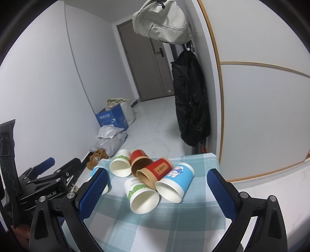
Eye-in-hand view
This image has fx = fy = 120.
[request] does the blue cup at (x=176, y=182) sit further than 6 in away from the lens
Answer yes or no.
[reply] yes
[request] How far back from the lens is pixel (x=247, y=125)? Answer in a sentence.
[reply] Relative to the camera, pixel (x=247, y=125) sits at a depth of 12.9 in.
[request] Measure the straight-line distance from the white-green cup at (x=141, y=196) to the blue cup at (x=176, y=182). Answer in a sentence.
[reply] A straight line from the white-green cup at (x=141, y=196) to the blue cup at (x=176, y=182) would be 3.3 in long.
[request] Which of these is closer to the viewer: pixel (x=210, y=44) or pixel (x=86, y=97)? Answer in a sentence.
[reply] Of pixel (x=210, y=44) and pixel (x=86, y=97), the shallower in depth is pixel (x=210, y=44).
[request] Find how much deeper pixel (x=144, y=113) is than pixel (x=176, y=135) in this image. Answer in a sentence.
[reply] The depth of pixel (x=144, y=113) exceeds that of pixel (x=176, y=135) by 30.4 in.
